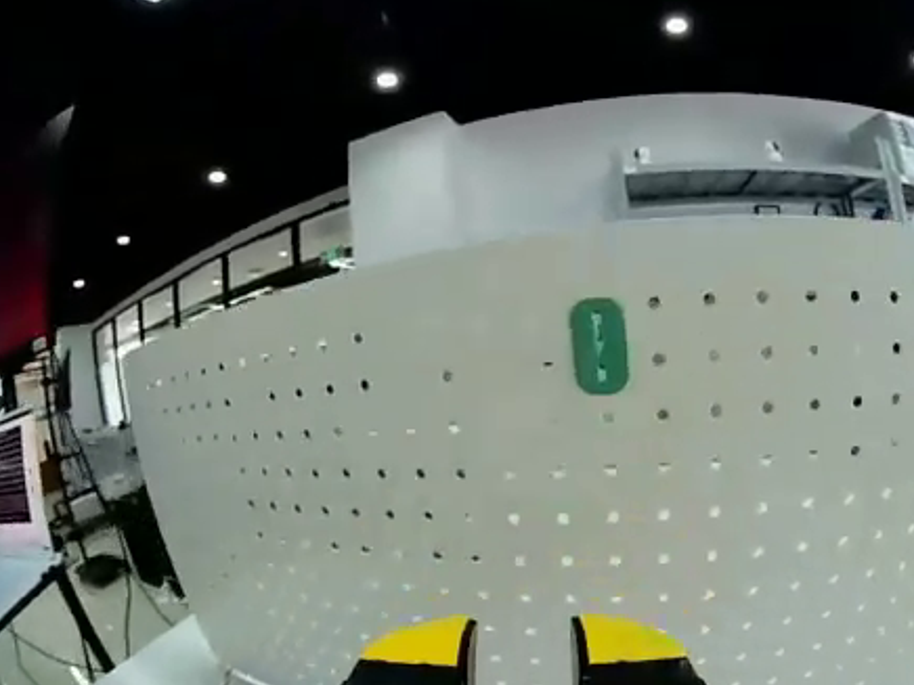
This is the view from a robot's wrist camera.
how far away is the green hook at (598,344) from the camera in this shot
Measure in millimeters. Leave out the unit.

200

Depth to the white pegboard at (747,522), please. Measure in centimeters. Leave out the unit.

20.0

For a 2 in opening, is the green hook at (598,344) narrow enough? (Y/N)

Y

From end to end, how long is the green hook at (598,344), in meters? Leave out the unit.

0.046

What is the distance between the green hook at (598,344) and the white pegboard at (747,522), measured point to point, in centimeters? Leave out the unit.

11.8

